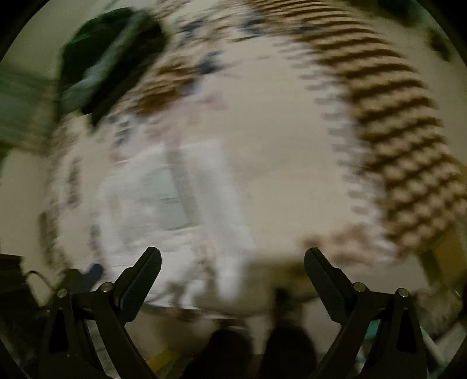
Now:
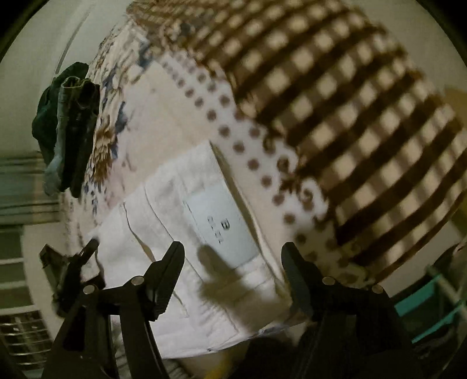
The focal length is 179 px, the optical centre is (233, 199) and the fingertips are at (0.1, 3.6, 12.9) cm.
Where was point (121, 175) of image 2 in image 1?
[193, 111]
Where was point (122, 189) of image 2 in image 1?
[189, 125]
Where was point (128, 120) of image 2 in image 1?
[226, 67]
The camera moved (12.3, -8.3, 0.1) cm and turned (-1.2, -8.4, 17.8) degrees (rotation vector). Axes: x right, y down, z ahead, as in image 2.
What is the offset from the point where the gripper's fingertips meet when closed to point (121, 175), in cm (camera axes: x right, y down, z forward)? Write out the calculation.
Match in image 1: (193, 111)
Lens distortion: too large to triangulate
Estimated depth: about 25.8 cm
Right of the camera: about -19.0 cm
Down from the camera: about -3.9 cm
Offset = (right, down, depth) - fingertips = (-19.0, -3.9, 25.8) - (0.1, 3.6, 12.9) = (-19.1, -7.5, 12.9) cm
Between the fingers? no
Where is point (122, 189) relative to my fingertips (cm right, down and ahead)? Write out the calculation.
Match in image 1: (189, 125)
Lens distortion: too large to triangulate
Estimated depth: about 25.7 cm
Right of the camera: about -18.5 cm
Down from the camera: about -1.6 cm
Offset = (right, down, depth) - fingertips = (-18.5, -1.6, 25.7) - (0.1, 3.6, 12.9) = (-18.6, -5.2, 12.8) cm
Between the fingers? no
